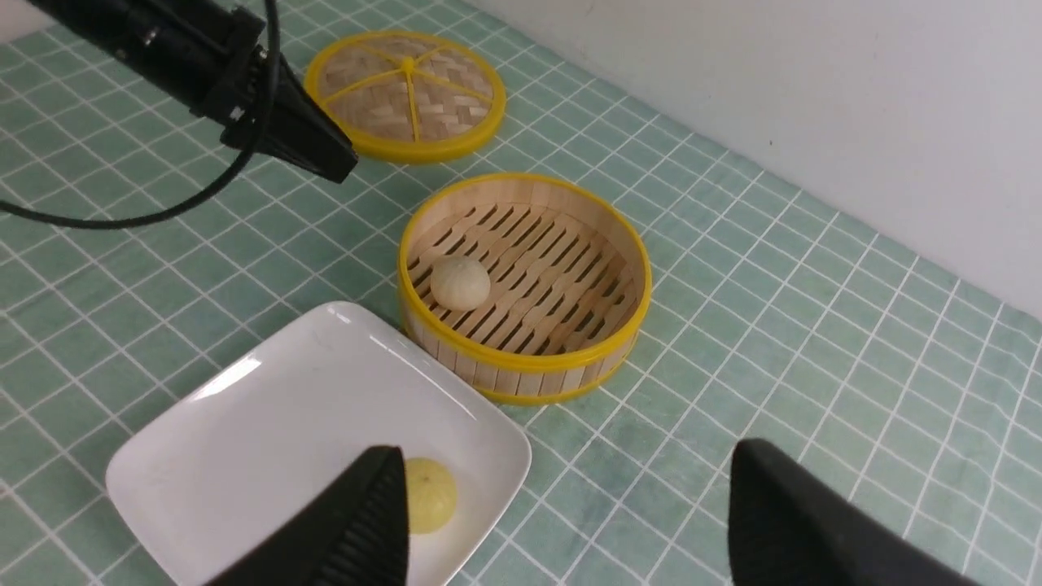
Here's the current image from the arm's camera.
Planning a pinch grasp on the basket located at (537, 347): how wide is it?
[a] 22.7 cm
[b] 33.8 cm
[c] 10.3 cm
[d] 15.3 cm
a
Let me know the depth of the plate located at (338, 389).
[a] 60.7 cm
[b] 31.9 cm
a
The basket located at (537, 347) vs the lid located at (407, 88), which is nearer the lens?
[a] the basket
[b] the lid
a
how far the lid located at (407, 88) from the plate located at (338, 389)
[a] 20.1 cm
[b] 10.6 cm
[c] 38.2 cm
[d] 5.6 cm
c
